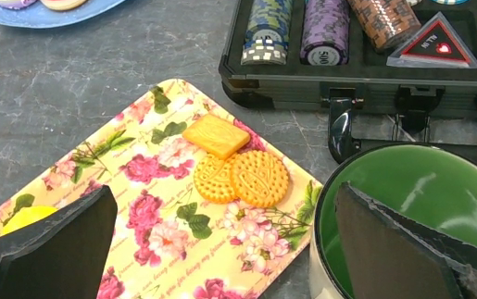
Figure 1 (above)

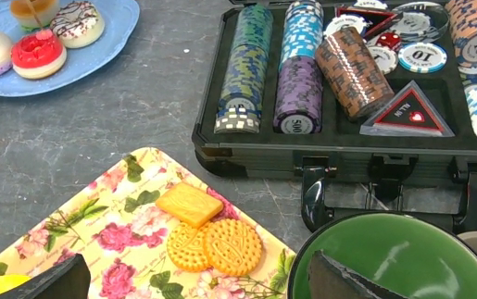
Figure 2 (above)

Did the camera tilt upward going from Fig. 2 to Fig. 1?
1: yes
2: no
2: no
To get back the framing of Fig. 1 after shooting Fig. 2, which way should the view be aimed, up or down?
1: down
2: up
1: down
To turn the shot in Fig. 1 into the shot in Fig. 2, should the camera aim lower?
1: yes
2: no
2: no
